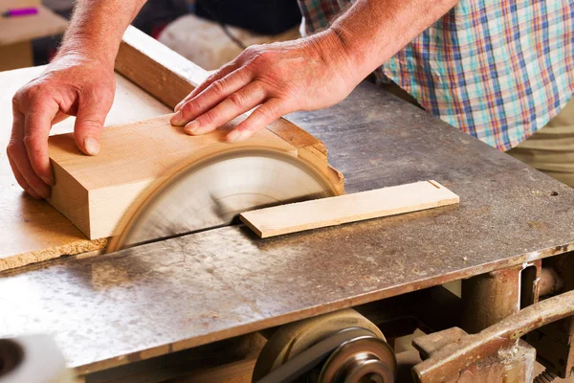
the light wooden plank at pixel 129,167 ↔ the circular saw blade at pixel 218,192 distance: 0.09 metres
